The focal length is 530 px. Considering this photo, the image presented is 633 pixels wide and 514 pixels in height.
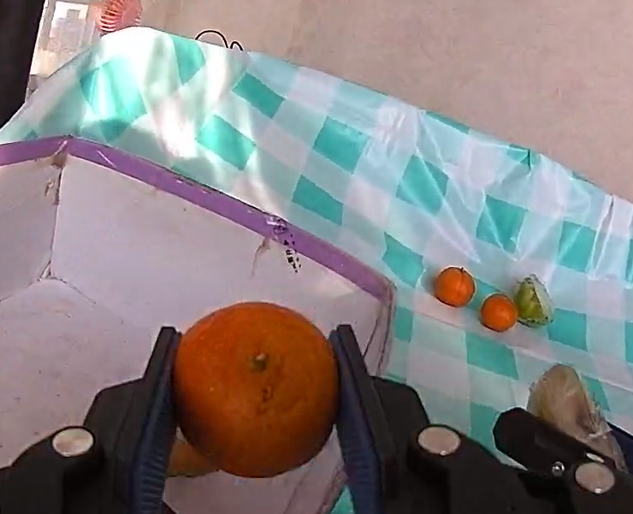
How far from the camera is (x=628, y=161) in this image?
90.4 centimetres

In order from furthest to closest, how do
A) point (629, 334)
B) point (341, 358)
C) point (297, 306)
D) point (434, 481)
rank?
point (629, 334)
point (297, 306)
point (341, 358)
point (434, 481)

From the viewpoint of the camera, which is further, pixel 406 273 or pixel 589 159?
pixel 589 159

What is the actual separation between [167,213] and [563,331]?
1.576 feet

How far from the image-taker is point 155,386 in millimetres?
92

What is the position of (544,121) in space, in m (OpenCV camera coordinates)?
(0.474, -0.267, 0.987)

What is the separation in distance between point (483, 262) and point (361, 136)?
0.22 m

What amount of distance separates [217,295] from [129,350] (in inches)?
2.91

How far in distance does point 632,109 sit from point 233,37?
2.793 ft

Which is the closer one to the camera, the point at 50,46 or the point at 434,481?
the point at 434,481

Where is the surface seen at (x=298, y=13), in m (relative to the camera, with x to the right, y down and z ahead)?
(-0.028, -0.483, 0.971)

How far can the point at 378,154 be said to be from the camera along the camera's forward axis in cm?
63.0

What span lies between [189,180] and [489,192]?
1.413 feet

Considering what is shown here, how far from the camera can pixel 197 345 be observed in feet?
0.34

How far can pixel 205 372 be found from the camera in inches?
3.88

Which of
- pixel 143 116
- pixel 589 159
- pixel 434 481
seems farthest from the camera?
pixel 589 159

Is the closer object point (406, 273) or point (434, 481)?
point (434, 481)

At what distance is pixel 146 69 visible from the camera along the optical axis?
0.41 metres

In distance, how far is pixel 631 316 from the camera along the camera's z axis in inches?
23.19

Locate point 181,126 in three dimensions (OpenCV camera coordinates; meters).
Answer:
(-0.125, -0.122, 0.469)

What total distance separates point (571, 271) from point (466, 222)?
0.511 ft

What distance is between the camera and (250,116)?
0.57 meters

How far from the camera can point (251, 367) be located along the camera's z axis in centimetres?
9.8
